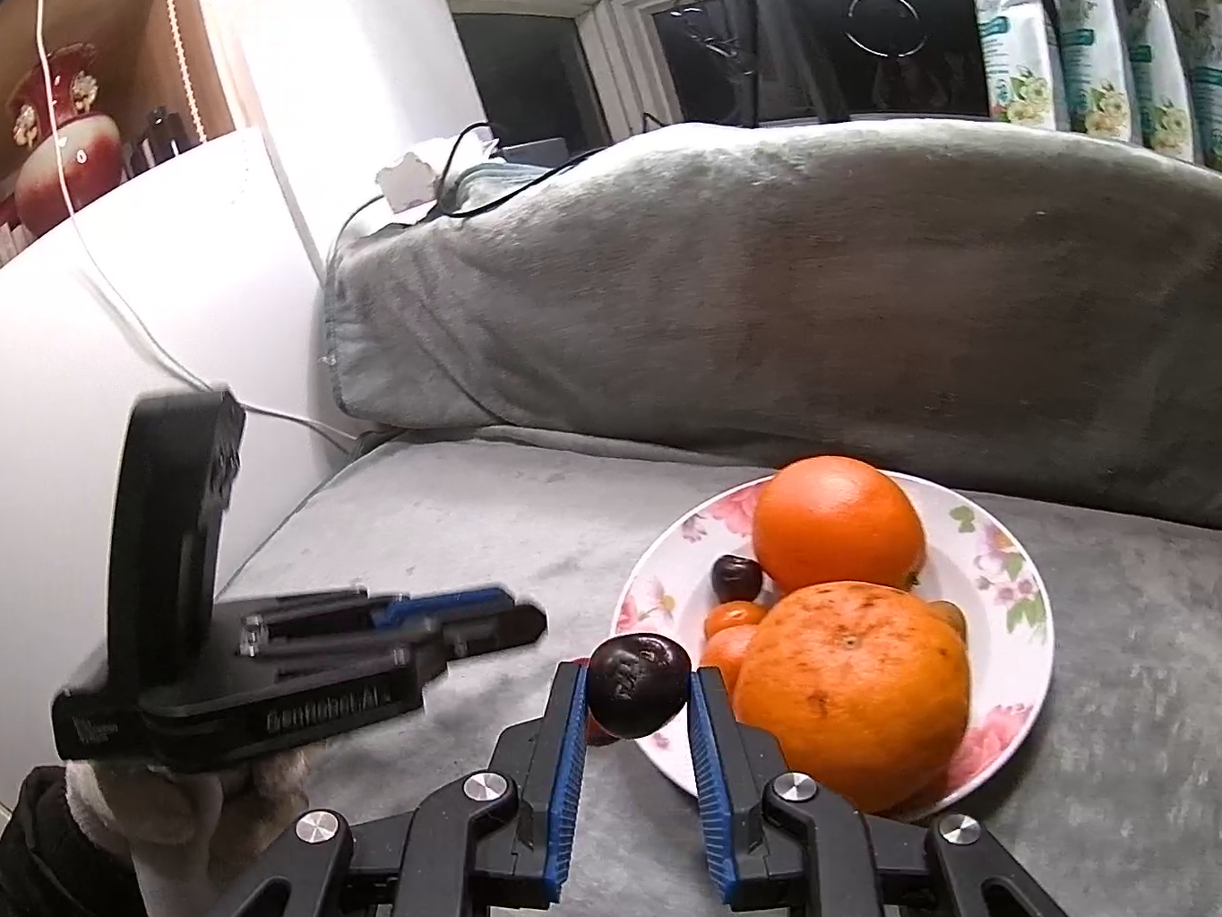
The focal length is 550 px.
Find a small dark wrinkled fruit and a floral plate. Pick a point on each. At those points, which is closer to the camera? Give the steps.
Small dark wrinkled fruit: pixel (640, 673), depth ≈ 12.1 cm
Floral plate: pixel (978, 568), depth ≈ 20.4 cm
Depths: 12.1 < 20.4
Answer: small dark wrinkled fruit
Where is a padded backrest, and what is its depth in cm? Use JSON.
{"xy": [1063, 317], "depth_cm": 18.6}
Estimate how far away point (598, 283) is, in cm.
30.3
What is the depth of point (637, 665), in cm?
12.2
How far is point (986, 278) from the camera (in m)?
0.198
